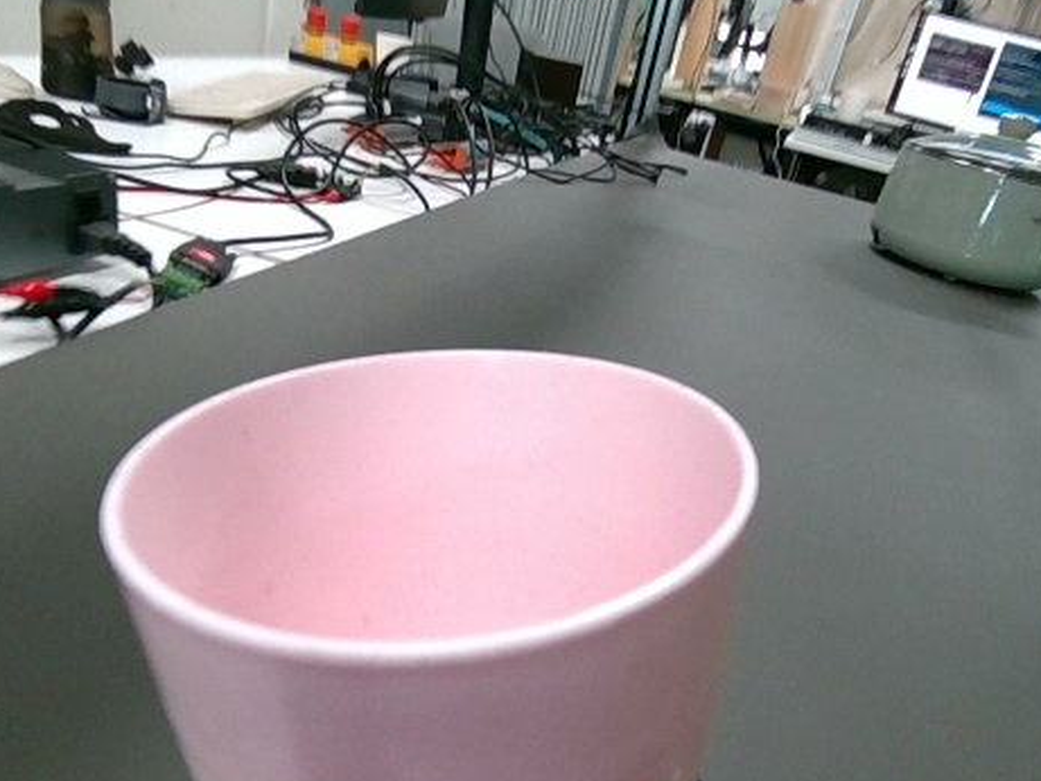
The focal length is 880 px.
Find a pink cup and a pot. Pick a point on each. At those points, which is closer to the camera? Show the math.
Pink cup: at (430, 578), depth: about 14.1 cm
Pot: at (992, 211), depth: about 102.1 cm
Depths: 14.1 < 102.1
Closer: pink cup
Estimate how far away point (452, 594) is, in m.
0.142
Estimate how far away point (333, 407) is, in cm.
12.7
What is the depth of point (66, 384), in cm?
41.4
